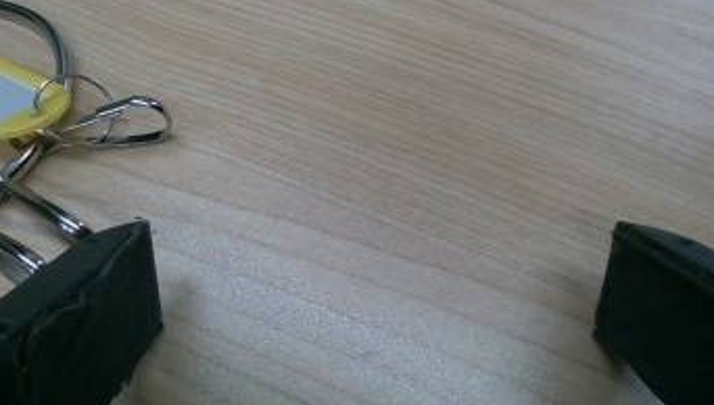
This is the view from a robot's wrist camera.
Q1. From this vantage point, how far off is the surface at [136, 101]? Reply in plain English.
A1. From where the picture was taken, the surface at [136, 101] is about 11.8 cm away.

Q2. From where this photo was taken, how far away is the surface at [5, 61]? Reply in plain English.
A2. The depth of the surface at [5, 61] is 12.1 cm.

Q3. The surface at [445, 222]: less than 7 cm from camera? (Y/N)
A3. N

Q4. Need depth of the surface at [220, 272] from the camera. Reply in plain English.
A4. From the viewpoint of this photo, the surface at [220, 272] is 9.9 cm away.

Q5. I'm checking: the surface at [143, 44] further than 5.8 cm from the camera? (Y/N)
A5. Y

